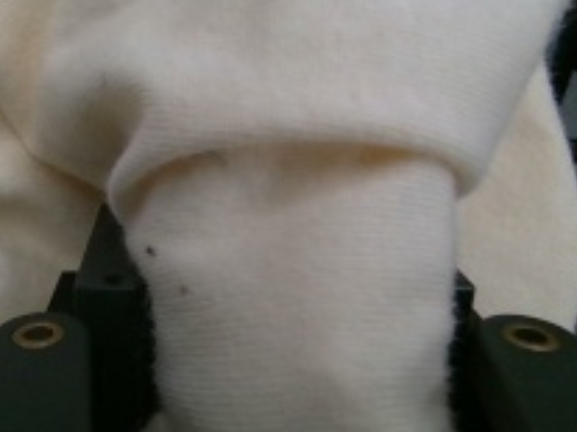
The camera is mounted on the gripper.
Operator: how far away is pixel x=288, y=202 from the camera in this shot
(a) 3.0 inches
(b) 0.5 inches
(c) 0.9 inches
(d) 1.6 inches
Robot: a
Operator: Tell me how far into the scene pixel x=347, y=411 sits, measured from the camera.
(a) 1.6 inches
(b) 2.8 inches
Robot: b
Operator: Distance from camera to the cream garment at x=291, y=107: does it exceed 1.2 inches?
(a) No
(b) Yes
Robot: b
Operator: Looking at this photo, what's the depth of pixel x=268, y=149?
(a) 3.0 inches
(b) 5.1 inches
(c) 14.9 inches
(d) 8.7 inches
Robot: a
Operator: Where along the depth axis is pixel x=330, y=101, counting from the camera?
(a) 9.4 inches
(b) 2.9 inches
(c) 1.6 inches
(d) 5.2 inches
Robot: b
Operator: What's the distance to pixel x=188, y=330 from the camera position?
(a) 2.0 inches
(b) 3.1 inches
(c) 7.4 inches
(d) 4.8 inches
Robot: b
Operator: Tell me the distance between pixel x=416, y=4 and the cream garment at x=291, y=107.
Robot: 0.8 inches.
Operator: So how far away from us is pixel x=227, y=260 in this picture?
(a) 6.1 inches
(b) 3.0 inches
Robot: b
